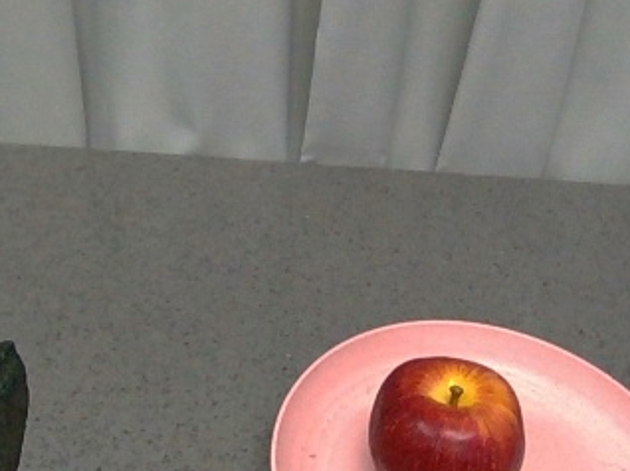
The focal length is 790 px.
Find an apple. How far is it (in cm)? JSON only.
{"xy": [446, 422], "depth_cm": 37.8}
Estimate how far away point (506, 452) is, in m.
0.375
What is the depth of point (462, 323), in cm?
50.8
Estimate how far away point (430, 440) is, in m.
0.376
